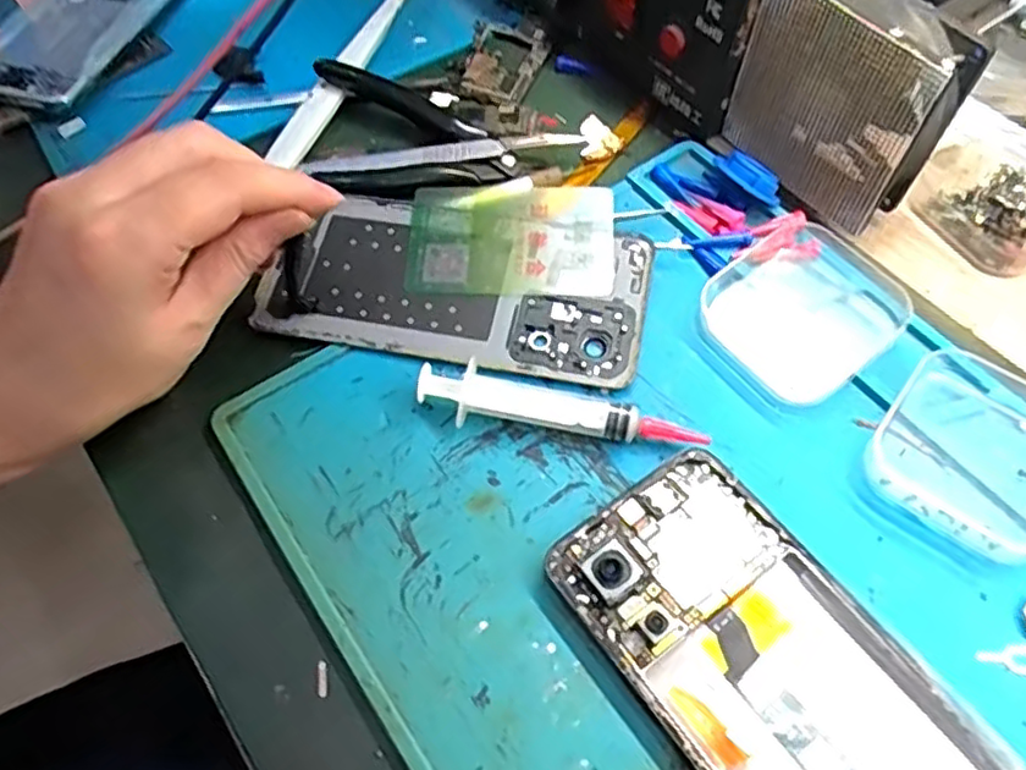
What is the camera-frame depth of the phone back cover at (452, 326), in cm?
30.5
